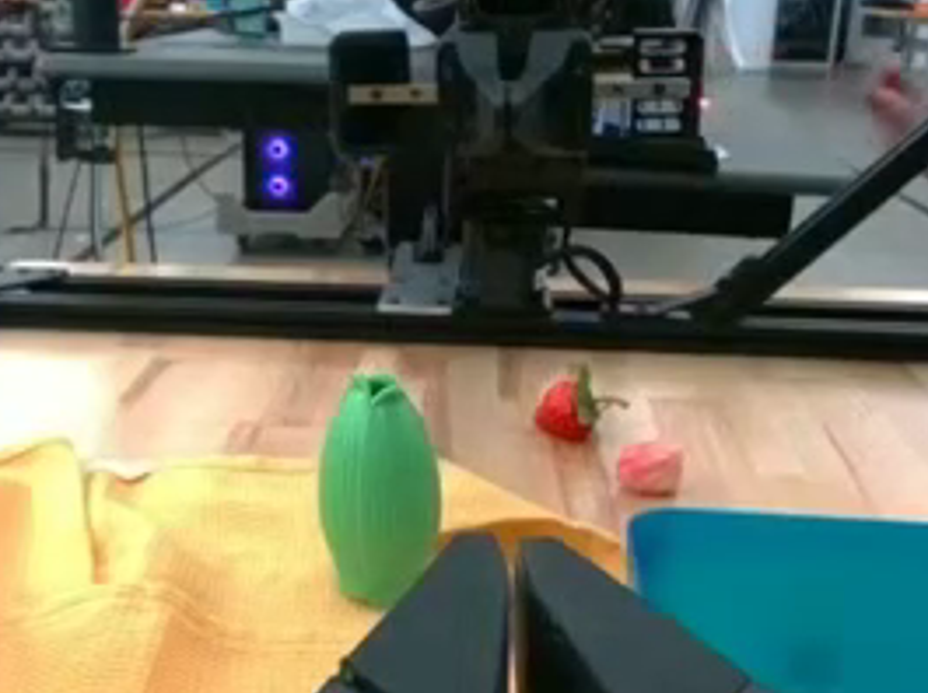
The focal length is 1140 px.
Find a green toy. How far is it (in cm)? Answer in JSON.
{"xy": [376, 467], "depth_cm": 44.1}
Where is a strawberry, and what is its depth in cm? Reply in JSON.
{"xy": [572, 411], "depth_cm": 61.0}
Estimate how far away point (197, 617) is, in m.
0.428
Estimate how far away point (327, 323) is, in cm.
75.1
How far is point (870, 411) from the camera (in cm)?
65.0
